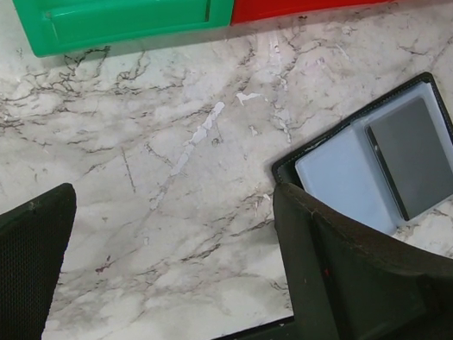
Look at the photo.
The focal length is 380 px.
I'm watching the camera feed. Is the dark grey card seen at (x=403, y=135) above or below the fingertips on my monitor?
Above.
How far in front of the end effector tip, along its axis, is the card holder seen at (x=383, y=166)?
8.9cm.
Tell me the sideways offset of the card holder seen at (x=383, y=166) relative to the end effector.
Right by 15.5cm.
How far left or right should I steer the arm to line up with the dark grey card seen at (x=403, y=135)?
Right by 17.2cm.
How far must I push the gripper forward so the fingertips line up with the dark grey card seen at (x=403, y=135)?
10.8cm.
